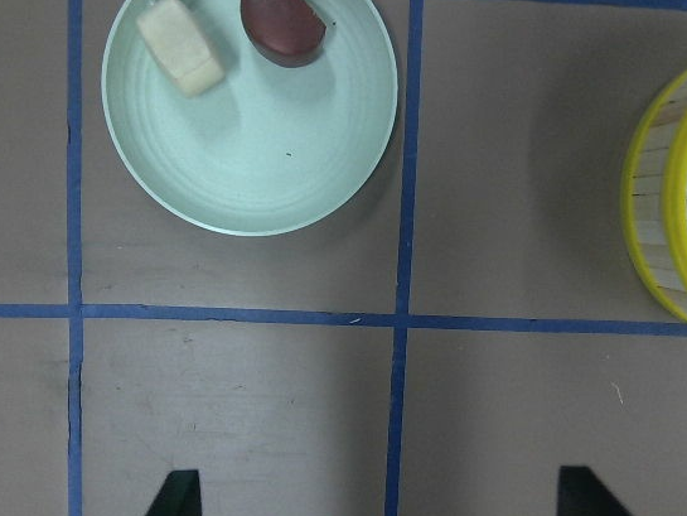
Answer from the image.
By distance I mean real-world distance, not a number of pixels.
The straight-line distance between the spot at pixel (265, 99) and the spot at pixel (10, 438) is 31.5 cm.
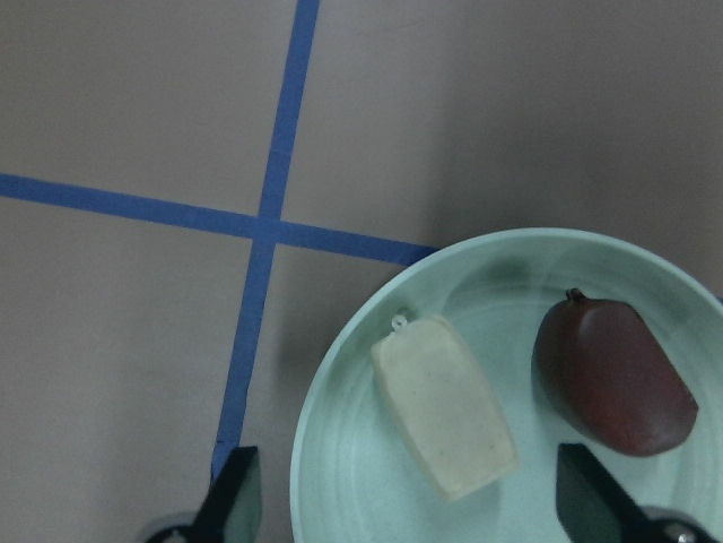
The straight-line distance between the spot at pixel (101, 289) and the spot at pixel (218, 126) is 8.5 cm.
